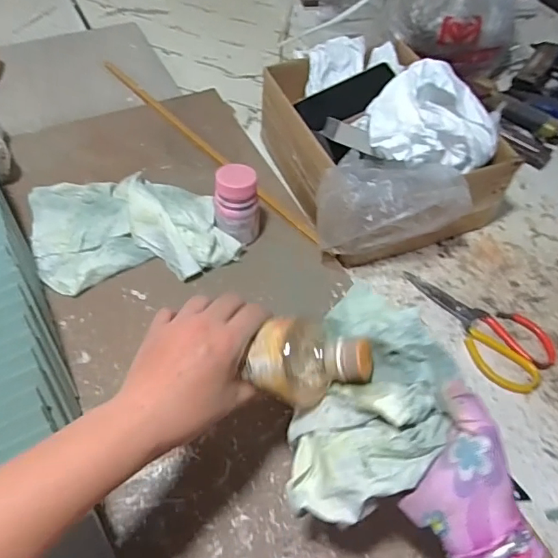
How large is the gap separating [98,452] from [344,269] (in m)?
0.43

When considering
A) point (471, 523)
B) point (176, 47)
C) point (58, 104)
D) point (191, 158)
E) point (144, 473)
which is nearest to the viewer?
point (471, 523)

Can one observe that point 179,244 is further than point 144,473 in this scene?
Yes

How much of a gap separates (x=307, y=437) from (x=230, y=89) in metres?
0.72

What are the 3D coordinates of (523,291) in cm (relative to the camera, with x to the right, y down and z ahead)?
(33.1, 1.7, 65.2)

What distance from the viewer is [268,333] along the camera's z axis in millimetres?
361

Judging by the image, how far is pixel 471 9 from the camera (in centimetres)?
83.7

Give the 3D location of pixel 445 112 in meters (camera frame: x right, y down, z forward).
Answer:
(0.216, -0.216, 0.624)

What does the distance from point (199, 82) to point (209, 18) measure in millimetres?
235

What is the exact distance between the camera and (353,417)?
0.36m

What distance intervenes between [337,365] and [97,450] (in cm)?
16.8

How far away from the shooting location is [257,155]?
2.507ft

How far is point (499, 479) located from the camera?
0.33 meters

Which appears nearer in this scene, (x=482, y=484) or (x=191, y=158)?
(x=482, y=484)

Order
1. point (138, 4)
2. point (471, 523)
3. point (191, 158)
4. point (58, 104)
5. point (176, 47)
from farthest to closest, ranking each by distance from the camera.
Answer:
point (138, 4) → point (176, 47) → point (58, 104) → point (191, 158) → point (471, 523)

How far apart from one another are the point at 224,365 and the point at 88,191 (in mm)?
421

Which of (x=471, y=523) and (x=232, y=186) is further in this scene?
(x=232, y=186)

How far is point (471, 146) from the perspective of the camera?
0.61 m

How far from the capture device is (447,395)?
1.137 ft

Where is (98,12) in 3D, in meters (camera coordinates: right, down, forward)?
(-0.384, -0.567, 1.026)

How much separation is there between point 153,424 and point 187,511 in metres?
0.21

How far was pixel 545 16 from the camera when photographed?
1.13 meters

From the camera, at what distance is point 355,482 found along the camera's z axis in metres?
0.34
